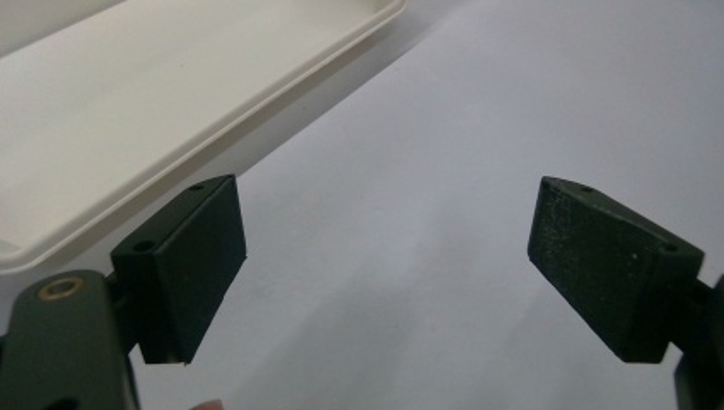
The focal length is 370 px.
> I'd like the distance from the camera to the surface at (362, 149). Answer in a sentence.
The surface at (362, 149) appears at a camera distance of 0.183 m.
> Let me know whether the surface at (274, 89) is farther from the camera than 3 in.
yes
